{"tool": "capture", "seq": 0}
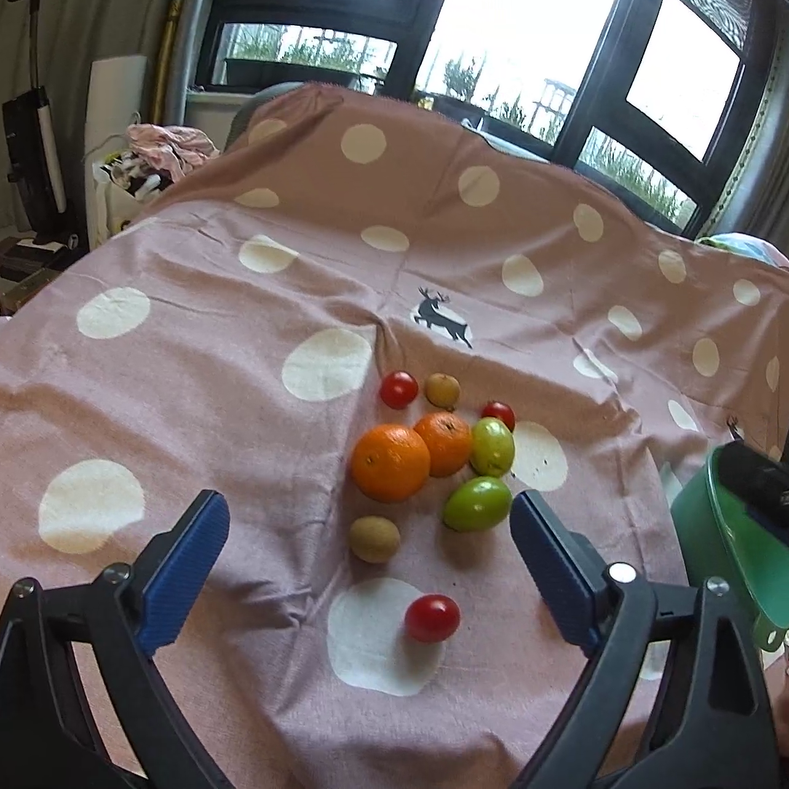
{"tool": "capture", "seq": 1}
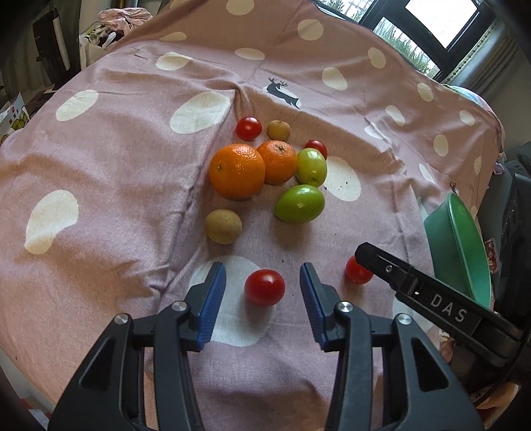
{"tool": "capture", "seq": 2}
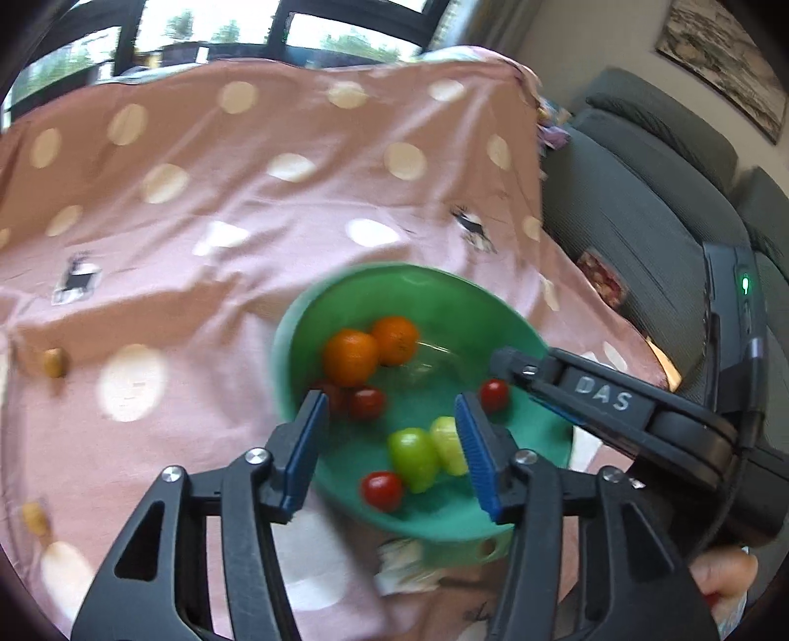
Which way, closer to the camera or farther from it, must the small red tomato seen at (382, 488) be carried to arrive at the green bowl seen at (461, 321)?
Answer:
Farther.
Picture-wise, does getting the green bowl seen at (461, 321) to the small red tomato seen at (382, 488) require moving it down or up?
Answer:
Down.
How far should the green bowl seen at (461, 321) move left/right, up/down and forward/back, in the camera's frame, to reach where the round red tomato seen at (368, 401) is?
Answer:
3.1 in to the left / 2.2 in down / 2.3 in back.
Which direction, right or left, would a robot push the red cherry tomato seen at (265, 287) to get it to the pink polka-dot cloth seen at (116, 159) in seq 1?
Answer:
Left.
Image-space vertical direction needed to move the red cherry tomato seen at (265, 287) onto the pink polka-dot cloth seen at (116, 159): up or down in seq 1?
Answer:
Up.
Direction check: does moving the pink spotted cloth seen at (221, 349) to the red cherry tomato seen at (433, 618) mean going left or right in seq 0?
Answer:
Right.
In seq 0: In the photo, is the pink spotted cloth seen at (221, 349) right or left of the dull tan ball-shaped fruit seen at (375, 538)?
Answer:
Left.
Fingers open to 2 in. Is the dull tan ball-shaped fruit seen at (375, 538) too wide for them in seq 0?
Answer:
No.
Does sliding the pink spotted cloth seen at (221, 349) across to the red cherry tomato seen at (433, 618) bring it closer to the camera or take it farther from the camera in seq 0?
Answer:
Closer.
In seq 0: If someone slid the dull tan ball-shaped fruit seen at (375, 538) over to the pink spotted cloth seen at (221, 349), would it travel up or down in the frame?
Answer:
Up.
